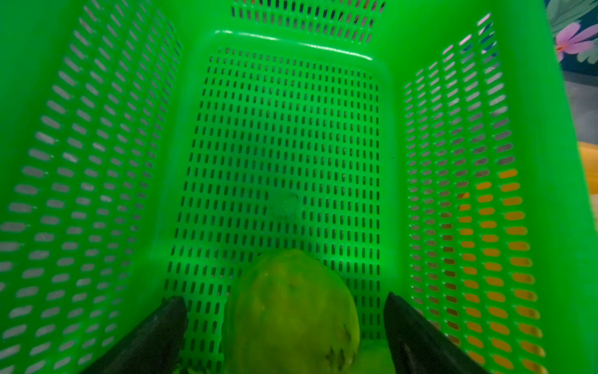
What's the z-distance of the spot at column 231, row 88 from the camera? 201 mm
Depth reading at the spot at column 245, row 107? 198 mm
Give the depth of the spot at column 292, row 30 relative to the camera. 203 mm
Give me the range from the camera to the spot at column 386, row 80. 216 mm
